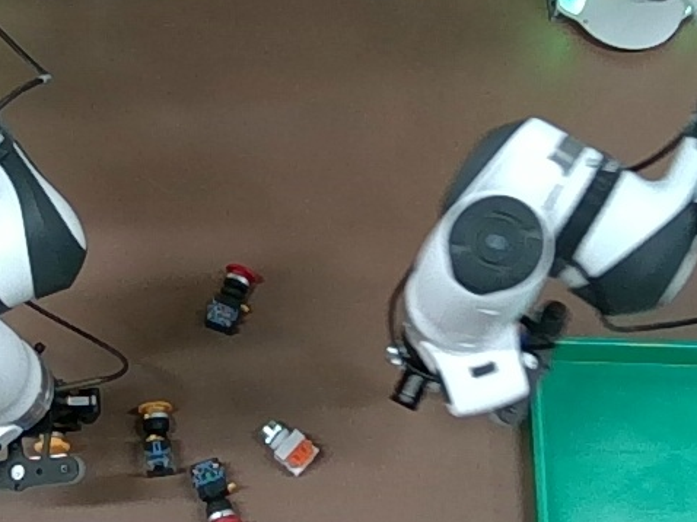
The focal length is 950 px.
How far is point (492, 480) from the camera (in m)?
1.067
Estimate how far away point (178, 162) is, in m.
1.217
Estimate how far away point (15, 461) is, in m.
0.906
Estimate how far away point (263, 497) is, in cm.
106.4
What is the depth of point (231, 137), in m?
1.228
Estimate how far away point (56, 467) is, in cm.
90.7
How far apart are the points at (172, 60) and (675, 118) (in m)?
0.657
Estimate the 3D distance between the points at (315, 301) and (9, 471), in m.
0.431
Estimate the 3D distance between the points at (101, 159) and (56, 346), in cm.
25.8
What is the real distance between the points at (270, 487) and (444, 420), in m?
0.215
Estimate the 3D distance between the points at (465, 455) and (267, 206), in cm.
38.9
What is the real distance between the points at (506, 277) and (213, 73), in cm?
70.9
